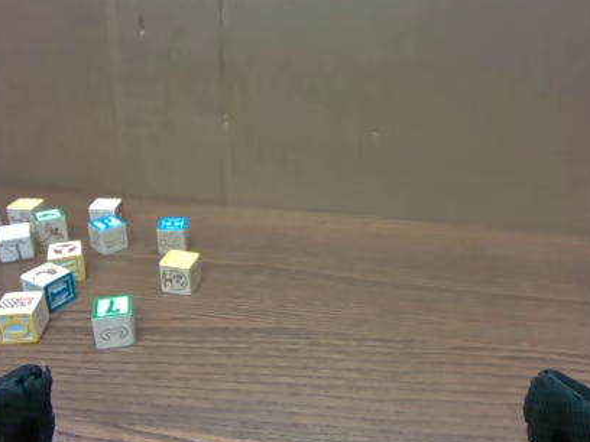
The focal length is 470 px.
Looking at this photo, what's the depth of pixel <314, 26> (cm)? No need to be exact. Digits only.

54

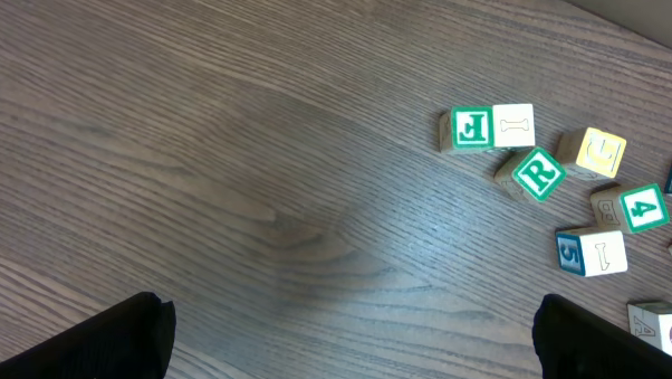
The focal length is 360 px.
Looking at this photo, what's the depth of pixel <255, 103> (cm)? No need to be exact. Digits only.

29

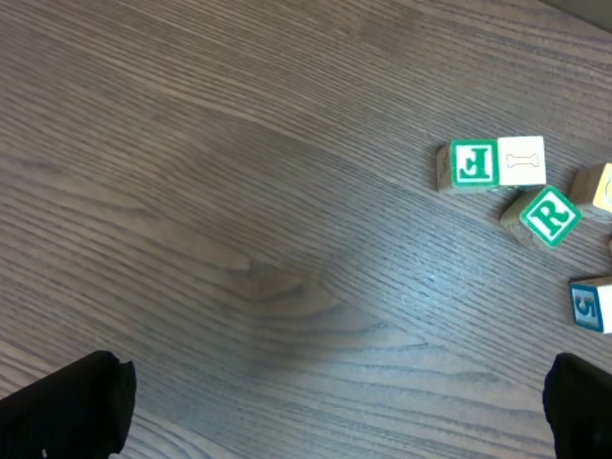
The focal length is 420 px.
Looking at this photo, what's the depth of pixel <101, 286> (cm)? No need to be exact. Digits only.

29

